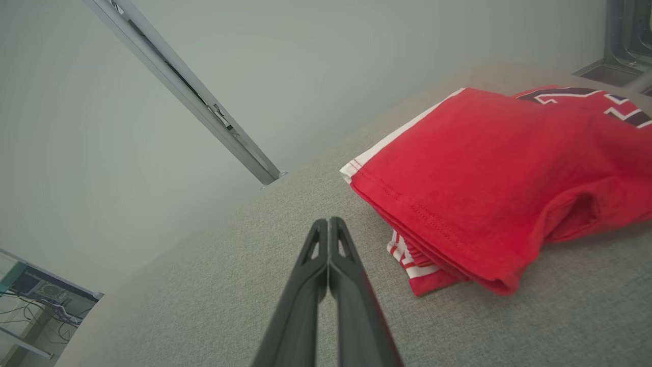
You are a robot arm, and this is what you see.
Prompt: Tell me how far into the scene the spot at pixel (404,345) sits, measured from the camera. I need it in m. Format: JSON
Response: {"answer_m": 0.178}

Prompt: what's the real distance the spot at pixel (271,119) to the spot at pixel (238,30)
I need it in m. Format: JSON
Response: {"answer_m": 0.213}

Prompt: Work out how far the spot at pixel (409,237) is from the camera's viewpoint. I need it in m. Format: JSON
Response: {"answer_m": 0.172}

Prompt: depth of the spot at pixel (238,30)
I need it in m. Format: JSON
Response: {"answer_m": 0.564}

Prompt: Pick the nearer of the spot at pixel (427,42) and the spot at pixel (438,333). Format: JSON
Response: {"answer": "spot at pixel (438,333)"}

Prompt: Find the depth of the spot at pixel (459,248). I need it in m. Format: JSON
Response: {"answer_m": 0.151}

